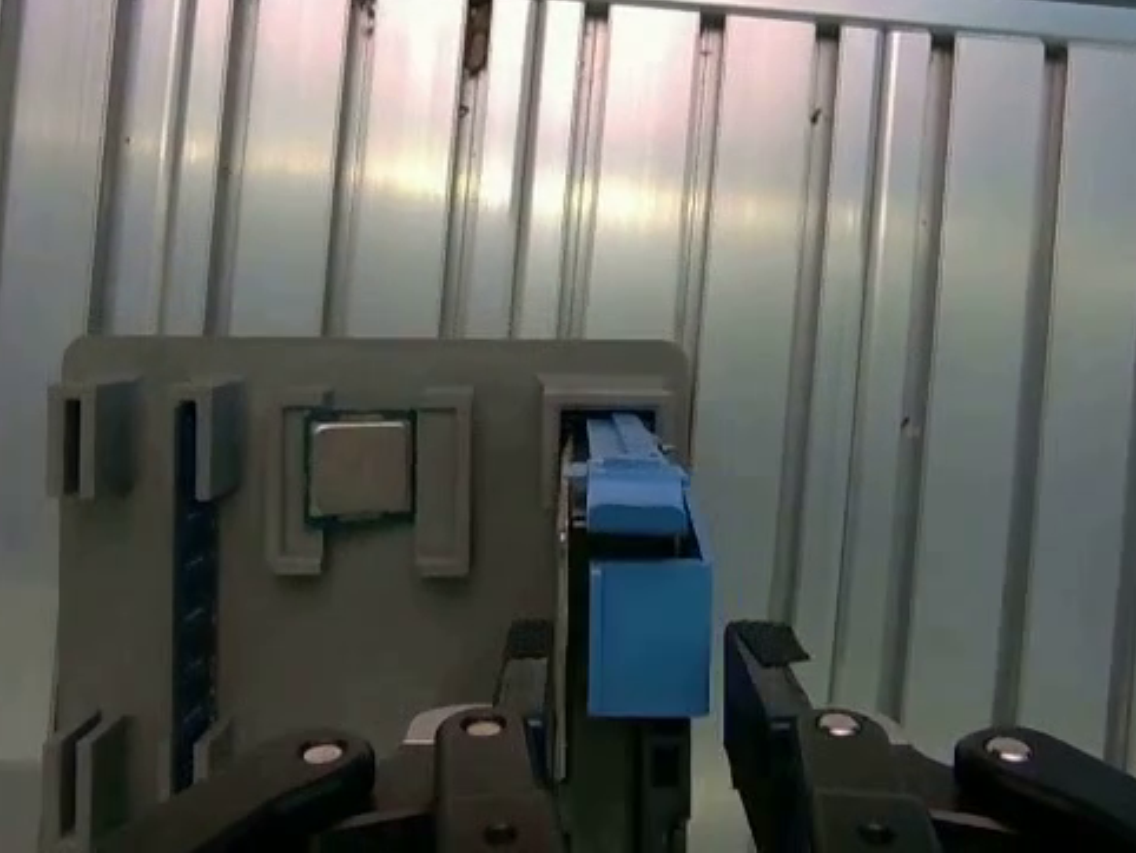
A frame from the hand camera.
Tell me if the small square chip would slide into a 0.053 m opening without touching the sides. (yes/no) Yes.
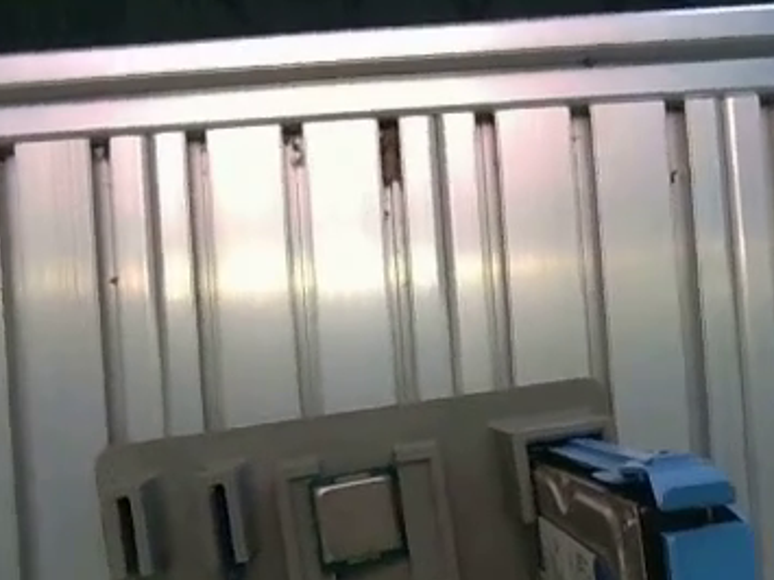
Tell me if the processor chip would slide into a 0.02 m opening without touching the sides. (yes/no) No.
